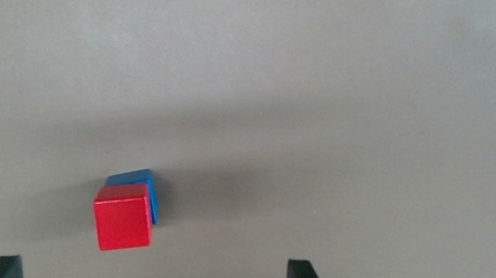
Give your best guess for how wide the red block located at column 119, row 206 is. About 5.1 centimetres
What depth does the camera see the red block located at column 119, row 206 at? About 41.3 centimetres
How far is the blue block located at column 137, row 177 located from the red block located at column 119, row 206? About 7.3 centimetres
